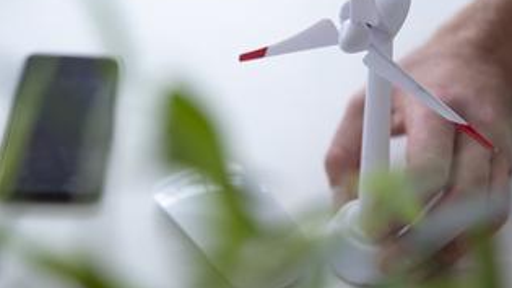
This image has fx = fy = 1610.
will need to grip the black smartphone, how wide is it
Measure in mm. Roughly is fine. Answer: 70
